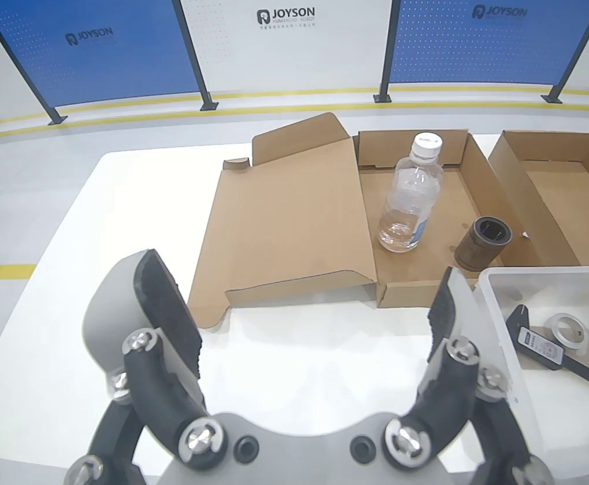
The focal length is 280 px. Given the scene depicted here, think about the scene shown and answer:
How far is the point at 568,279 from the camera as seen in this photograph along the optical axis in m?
0.301

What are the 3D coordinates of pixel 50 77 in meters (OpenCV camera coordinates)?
(-2.071, -1.399, 2.299)

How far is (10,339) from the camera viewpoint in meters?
0.398

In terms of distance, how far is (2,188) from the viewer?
1.916 meters

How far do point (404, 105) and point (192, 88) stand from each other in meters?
1.753

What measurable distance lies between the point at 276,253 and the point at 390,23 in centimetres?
230.2

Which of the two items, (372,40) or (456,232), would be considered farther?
(372,40)

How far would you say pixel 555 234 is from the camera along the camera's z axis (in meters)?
0.368

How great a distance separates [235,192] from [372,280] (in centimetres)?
32.0

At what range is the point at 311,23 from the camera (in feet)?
6.462

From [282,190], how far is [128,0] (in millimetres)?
2380

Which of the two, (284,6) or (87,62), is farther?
(87,62)

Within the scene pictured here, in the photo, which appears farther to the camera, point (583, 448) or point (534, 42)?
point (534, 42)

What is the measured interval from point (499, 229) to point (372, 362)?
0.828 ft

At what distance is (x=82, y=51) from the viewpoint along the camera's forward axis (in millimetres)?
2132

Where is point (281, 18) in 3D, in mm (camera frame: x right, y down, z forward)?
(-96, -1583, 1959)

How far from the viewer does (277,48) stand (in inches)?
83.26

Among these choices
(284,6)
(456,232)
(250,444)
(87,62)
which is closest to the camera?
(250,444)

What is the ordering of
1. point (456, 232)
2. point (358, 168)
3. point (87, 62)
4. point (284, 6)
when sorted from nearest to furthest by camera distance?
1. point (456, 232)
2. point (358, 168)
3. point (284, 6)
4. point (87, 62)

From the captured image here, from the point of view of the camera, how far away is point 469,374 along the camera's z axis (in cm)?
7.3

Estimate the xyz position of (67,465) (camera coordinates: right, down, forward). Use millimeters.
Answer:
(-267, 260, 295)

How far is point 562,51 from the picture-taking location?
193.1cm

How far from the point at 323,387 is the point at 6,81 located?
143.23 inches
